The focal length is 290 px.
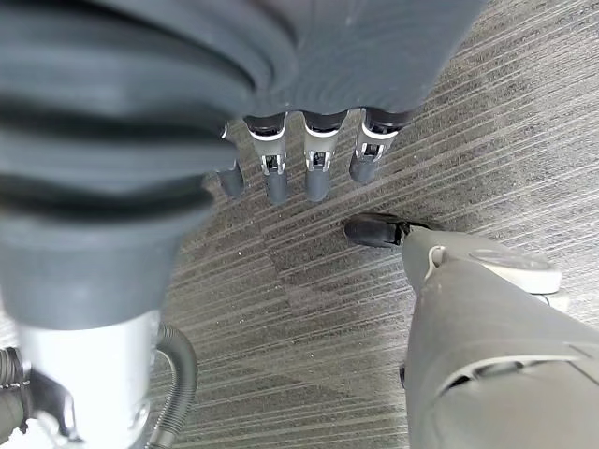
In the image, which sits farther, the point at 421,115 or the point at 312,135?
the point at 421,115

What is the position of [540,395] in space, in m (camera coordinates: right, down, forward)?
(0.094, 0.056, 0.108)

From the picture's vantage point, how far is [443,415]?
131 mm

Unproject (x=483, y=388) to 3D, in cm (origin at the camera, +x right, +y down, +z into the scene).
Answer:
(8.3, 6.2, 12.4)

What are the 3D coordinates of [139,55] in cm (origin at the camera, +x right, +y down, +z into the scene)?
(-1.9, -2.5, 3.9)

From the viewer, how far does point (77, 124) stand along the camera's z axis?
40 mm

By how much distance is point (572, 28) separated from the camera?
0.46 meters

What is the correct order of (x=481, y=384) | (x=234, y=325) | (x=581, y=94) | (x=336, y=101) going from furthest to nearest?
1. (x=234, y=325)
2. (x=581, y=94)
3. (x=481, y=384)
4. (x=336, y=101)

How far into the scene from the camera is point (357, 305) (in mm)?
644

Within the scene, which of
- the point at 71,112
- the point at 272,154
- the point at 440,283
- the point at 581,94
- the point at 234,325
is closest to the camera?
the point at 71,112

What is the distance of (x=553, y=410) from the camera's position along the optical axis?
3.95 inches

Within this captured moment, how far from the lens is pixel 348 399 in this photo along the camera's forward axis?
27.16 inches

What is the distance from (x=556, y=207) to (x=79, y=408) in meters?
0.69

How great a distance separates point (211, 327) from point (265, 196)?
0.37m

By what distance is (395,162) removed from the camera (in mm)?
569

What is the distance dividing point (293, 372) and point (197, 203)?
2.410 feet

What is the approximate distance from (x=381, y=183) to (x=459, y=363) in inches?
19.38

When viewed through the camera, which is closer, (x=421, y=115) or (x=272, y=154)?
(x=272, y=154)

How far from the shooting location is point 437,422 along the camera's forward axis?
0.434ft

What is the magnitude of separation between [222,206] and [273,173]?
21.04 inches

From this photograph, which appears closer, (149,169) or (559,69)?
(149,169)

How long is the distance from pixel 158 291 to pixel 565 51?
2.308ft

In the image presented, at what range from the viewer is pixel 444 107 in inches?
20.86
